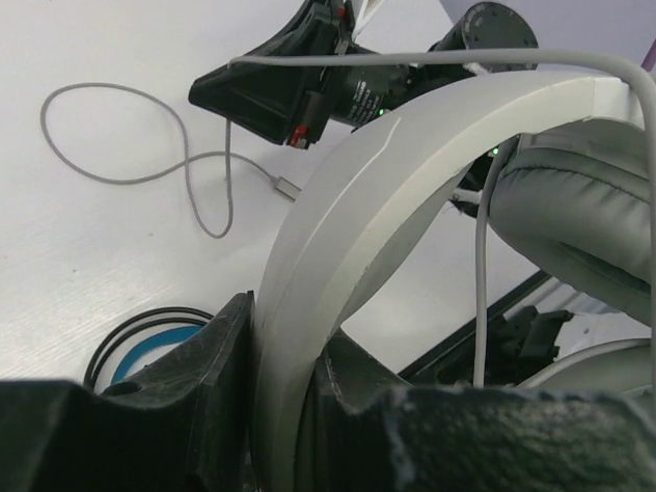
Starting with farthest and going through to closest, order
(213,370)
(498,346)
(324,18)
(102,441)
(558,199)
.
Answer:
1. (498,346)
2. (324,18)
3. (558,199)
4. (213,370)
5. (102,441)

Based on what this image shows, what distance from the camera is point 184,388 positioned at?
0.07 m

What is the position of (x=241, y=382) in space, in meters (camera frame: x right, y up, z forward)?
(-0.015, -0.024, 0.077)

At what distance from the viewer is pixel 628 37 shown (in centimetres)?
62.8

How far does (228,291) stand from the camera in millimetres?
537

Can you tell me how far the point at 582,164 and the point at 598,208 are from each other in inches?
0.53

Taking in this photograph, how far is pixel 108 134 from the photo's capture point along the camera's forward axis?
52.3cm

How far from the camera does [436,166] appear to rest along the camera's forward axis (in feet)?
0.30

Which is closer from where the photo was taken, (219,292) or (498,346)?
(219,292)

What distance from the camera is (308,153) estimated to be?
2.024 feet

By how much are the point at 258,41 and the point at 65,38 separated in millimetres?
246

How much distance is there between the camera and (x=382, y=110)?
337 millimetres

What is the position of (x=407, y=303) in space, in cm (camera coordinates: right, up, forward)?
(10.7, -7.9, 62.4)

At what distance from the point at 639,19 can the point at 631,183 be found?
0.64 meters

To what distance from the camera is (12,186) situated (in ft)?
1.55

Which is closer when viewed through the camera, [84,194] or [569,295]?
[84,194]

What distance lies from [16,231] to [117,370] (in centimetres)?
19.0

